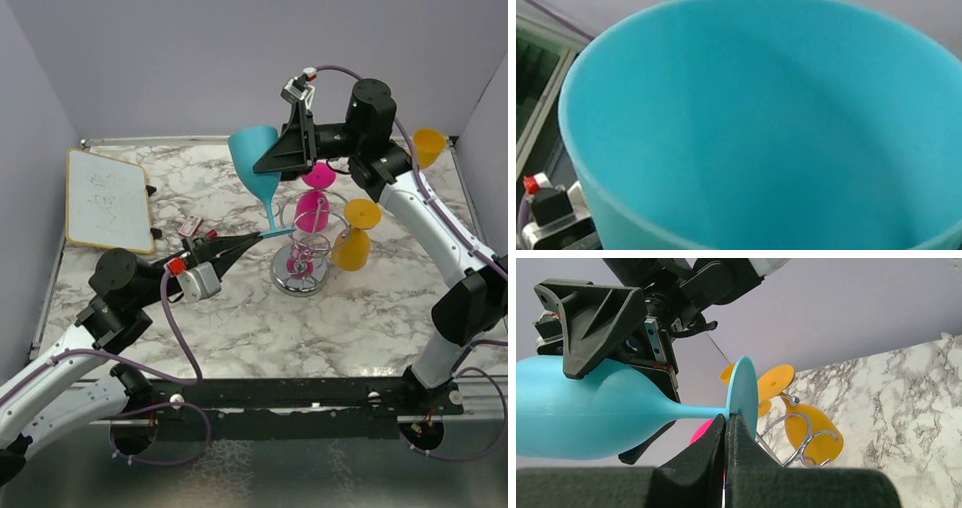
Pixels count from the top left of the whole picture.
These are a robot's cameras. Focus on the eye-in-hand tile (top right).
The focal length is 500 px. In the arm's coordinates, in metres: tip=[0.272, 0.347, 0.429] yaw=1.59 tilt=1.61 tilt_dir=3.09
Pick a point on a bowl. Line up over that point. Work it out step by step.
Bowl: at (776, 201)
Where the gripper would land: (780, 226)
Offset right in the image ≈ -0.003 m
Offset up in the image ≈ 0.012 m
Image right, in the arm's axes = (cos(yaw), sin(yaw)) = (cos(1.59), sin(1.59)) = (-0.019, 1.000)
Image up, in the arm's axes = (-sin(yaw), cos(yaw)) = (-1.000, -0.019)
Move = offset right × image right + offset up × image up = -0.003 × (-0.019, 1.000) + 0.012 × (-1.000, -0.019) = (-0.012, -0.003) m
New position = tip + move = (0.272, 0.347) + (-0.012, -0.003) = (0.260, 0.344) m
Distance to move = √((-0.012)² + (-0.003)²) = 0.012 m
Lined up before moving (within 0.02 m)? 0.012 < 0.02, so yes
